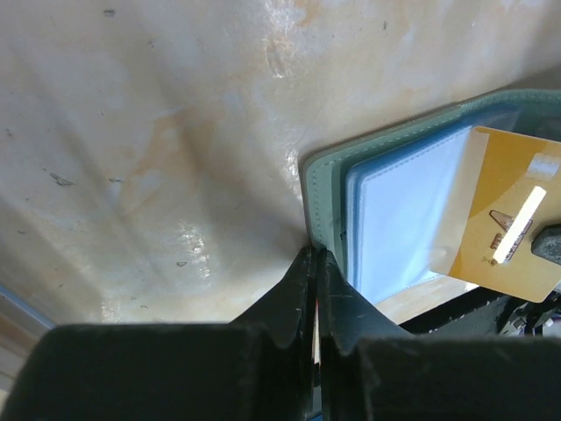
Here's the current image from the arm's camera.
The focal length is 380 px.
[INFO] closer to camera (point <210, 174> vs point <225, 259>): point <210, 174>
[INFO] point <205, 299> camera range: 14.6 cm
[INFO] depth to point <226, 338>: 3.4 cm
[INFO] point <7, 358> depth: 12.6 cm
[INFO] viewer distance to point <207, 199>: 11.3 cm
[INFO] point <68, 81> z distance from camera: 7.9 cm
